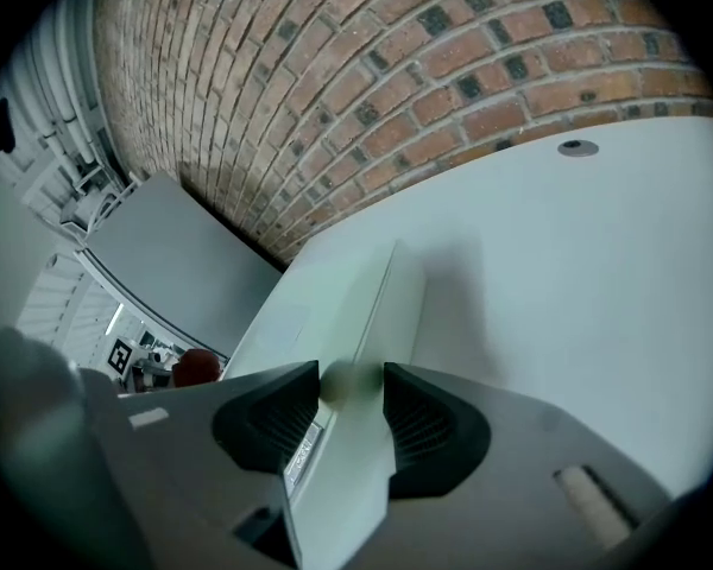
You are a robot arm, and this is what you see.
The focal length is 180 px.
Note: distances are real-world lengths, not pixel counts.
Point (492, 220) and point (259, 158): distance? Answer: I'd say 58.8 centimeters.
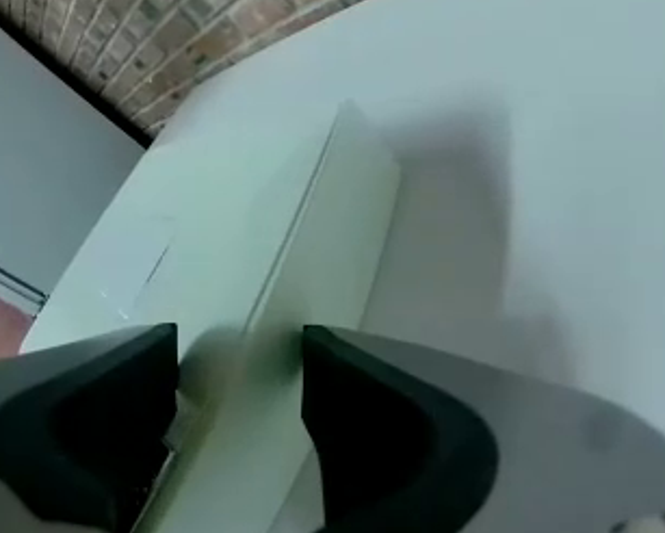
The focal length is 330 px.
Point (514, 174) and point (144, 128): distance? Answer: I'd say 101.0 centimeters.
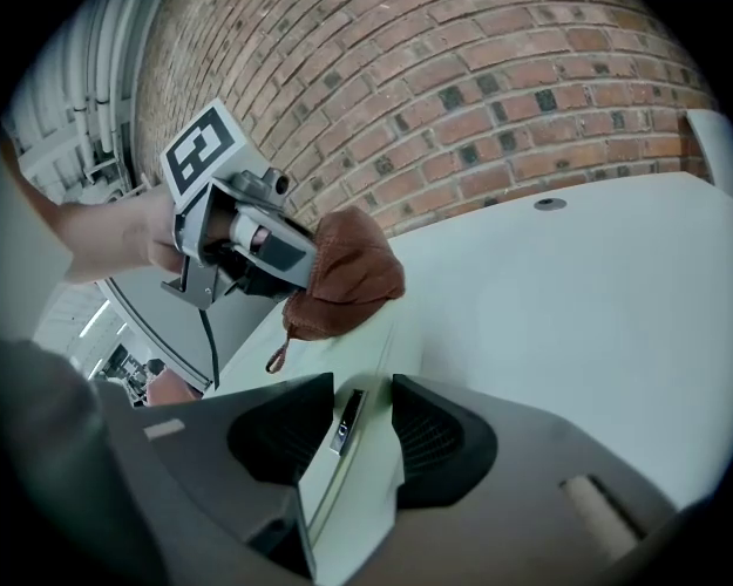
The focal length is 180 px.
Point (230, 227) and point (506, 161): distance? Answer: I'd say 45.6 centimeters.
